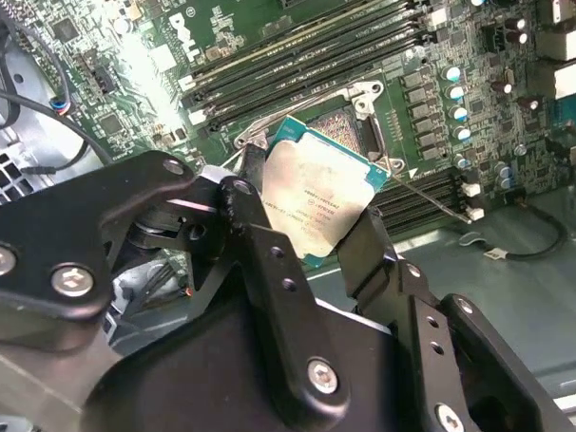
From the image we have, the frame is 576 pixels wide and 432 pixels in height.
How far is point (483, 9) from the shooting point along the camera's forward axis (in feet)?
0.724

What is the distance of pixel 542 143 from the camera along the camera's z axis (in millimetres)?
262

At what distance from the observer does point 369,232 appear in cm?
14.0

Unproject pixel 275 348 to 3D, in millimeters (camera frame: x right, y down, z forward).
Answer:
(-2, 23, 64)

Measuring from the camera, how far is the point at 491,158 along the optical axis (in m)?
0.266

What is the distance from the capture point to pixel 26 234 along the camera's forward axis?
63mm

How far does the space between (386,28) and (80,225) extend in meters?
0.214

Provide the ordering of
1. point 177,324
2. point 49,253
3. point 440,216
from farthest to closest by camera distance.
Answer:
point 177,324
point 440,216
point 49,253

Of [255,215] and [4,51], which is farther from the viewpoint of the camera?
[4,51]

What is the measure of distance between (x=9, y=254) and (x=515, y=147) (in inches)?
11.54

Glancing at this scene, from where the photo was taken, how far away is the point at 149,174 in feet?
0.311

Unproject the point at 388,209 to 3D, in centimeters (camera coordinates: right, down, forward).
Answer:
(7.5, -0.5, 28.3)

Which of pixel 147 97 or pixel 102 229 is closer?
pixel 102 229

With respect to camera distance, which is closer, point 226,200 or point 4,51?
point 226,200

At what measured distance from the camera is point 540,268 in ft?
0.757

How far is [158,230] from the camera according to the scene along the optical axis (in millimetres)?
102

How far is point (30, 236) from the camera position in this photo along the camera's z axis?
6.3 cm

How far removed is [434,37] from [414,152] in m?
0.077

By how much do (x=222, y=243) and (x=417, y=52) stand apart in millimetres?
192

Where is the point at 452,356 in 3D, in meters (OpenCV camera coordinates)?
(0.038, 0.032, 0.086)

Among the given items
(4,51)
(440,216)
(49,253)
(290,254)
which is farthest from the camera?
(440,216)

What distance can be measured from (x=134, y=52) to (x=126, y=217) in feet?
0.608

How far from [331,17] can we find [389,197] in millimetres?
129
